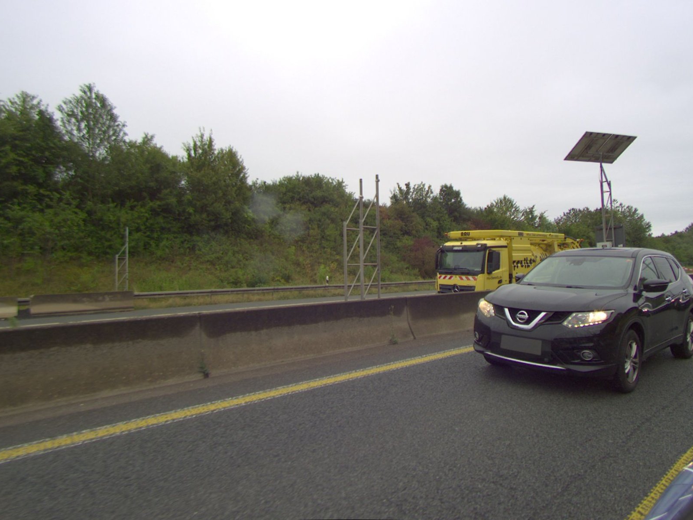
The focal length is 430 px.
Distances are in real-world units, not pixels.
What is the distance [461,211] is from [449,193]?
2.86 metres

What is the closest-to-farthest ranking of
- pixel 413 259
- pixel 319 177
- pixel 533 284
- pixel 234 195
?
pixel 533 284 < pixel 234 195 < pixel 413 259 < pixel 319 177

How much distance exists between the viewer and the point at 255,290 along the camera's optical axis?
84.8 feet

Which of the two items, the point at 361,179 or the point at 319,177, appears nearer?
the point at 361,179

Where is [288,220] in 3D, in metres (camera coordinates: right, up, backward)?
(-5.29, 3.45, -39.37)

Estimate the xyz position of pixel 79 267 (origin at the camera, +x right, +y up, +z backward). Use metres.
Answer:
(-15.82, -0.42, -25.65)

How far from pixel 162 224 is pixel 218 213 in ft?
16.4

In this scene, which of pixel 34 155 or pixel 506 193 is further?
pixel 506 193

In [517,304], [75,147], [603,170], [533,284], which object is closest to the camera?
[517,304]

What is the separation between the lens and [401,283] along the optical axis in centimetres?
3400

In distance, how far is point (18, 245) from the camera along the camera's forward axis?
25.3m

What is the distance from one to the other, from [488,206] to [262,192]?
3321cm

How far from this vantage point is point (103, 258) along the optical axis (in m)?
27.1

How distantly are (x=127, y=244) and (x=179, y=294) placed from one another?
23.9 ft

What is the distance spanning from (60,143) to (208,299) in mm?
13063

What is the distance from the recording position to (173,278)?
26.1 m

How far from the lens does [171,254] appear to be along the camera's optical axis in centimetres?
2985

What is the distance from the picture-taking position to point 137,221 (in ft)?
95.8

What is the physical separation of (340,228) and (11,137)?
2555cm

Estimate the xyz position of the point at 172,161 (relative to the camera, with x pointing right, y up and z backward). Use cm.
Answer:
(-1277, 693, -3159)

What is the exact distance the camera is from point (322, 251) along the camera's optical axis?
125ft

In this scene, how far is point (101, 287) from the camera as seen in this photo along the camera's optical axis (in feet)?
81.2
